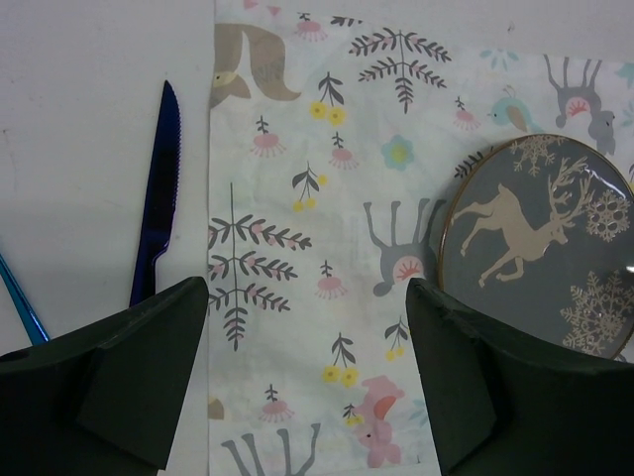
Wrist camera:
[request] To spot the thin light blue handle near the end of an edge-to-edge sweep of the photo, should the sweep begin at the right or left edge?
[reply] Right.
[request] Which half of the frame is the better place to drop a tool that must not touch the thin light blue handle, left or right?
[reply] Right.
